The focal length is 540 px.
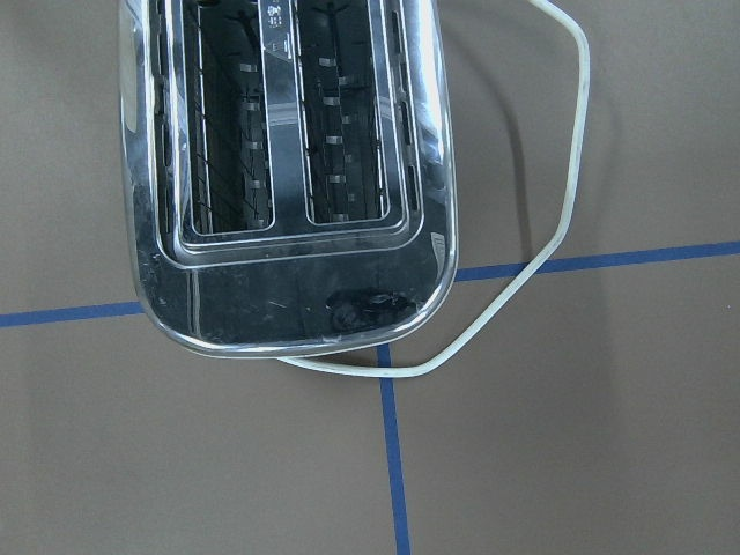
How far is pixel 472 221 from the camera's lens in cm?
43.1

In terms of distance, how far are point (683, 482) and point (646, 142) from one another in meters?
0.27

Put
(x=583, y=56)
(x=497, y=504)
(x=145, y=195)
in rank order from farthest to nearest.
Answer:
(x=583, y=56) → (x=497, y=504) → (x=145, y=195)

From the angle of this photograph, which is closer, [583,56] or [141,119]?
[141,119]

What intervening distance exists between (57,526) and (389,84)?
0.41 meters

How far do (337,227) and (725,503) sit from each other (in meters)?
0.38

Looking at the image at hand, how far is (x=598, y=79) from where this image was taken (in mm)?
442

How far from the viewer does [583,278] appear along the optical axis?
1.389 ft

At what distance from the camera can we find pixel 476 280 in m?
0.42

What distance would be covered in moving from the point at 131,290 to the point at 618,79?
1.421 feet

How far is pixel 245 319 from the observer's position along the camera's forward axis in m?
0.24

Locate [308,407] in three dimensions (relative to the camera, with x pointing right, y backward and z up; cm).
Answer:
(-4.8, -41.7, -9.9)

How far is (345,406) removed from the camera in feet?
1.36

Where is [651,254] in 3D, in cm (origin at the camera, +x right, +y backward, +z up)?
(22.3, -42.4, 2.0)

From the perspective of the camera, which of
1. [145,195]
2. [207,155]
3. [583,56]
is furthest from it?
[583,56]

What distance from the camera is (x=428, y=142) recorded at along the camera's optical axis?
0.826 ft

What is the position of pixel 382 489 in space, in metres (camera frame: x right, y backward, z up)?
(0.009, -0.408, -0.160)

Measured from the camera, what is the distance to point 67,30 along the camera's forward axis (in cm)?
45.9

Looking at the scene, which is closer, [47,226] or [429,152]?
[429,152]

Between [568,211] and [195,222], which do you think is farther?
[568,211]

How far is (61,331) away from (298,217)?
29.0 centimetres

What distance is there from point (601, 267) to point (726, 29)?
9.10 inches

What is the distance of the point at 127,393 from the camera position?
42.1 cm
